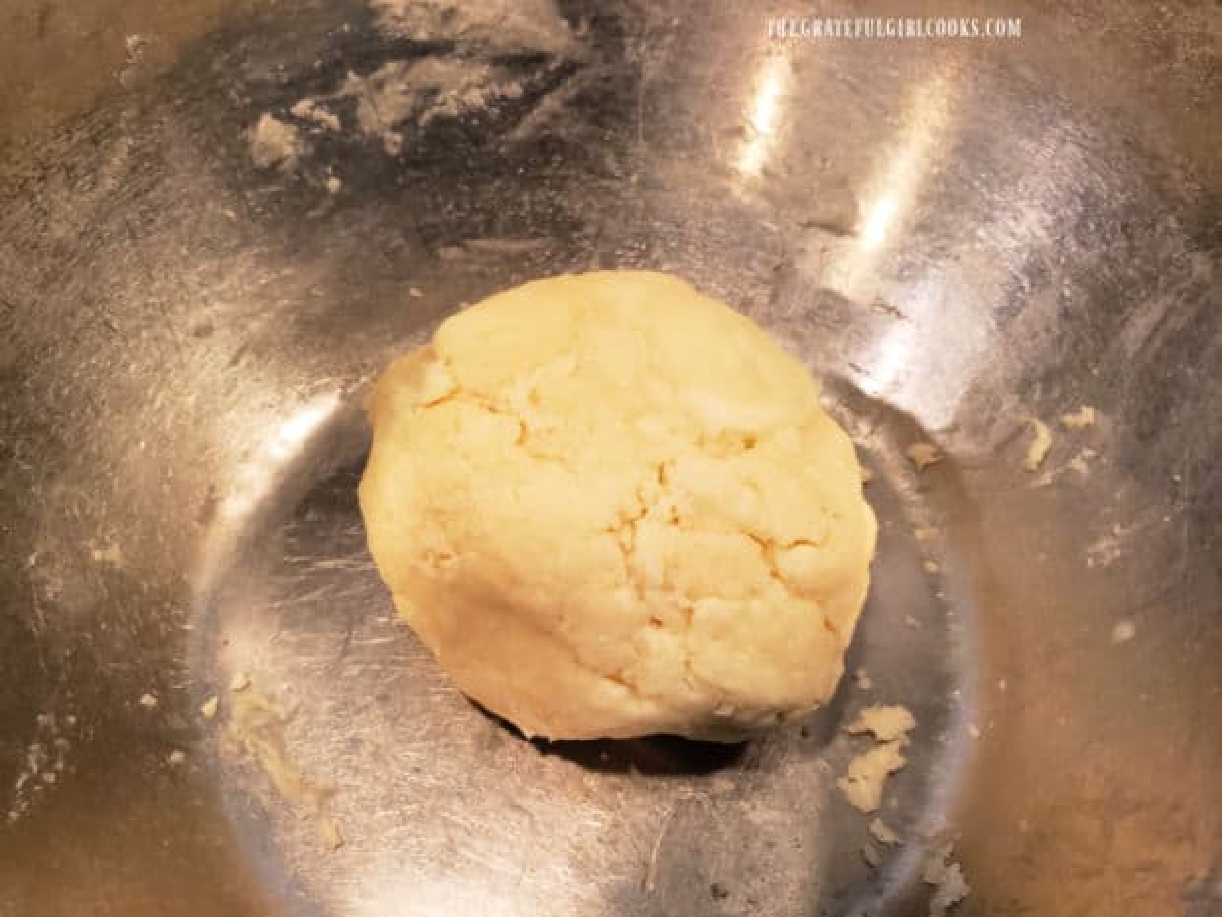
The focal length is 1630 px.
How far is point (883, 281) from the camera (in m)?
0.457
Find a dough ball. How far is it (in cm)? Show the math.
Position in the image: (617, 513)
Opposite edges: (381, 379), (846, 643)
Size in the image = sqrt((846 - 381)**2 + (643 - 379)**2) = 535 px
Physical size ~ 12.0 cm
Depth = focal length * physical size / size in the image = 1630 * 12.0 / 535 = 36.6 cm
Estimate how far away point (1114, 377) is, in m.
0.428
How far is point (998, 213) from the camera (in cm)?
44.5
